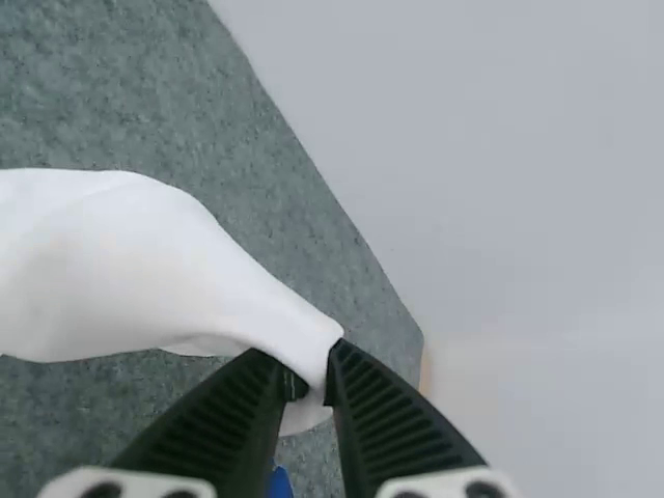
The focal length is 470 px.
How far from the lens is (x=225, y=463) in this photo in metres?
0.08

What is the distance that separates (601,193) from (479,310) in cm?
19.5

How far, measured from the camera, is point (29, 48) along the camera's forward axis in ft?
0.76

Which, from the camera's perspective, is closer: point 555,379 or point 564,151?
point 564,151

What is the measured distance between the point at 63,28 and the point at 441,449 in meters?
0.28

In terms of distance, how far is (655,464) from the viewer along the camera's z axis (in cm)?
41.1

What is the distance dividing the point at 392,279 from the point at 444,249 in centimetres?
8.2

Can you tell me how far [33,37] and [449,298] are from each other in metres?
0.44

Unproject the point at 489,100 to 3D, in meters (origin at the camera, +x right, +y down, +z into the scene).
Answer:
(0.122, -0.109, 0.357)

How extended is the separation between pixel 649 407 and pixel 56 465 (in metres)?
0.48

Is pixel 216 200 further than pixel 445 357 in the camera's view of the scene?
No

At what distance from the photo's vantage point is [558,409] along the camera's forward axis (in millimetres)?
479

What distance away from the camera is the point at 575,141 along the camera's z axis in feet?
1.18

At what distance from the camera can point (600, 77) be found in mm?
326

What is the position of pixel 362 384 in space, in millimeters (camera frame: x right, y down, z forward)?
(8, 31, 104)

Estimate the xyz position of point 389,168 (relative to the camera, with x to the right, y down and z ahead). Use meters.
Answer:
(0.056, -0.069, 0.426)

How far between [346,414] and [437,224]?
380mm

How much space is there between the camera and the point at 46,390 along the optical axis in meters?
0.20

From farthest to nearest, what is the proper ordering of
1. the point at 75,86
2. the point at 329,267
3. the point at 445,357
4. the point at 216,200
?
1. the point at 445,357
2. the point at 329,267
3. the point at 216,200
4. the point at 75,86

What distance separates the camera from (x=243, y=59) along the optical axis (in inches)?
15.18

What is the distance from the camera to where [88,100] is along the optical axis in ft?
0.83

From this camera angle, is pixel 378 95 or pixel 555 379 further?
pixel 555 379

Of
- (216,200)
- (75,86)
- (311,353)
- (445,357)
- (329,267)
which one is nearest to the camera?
(311,353)
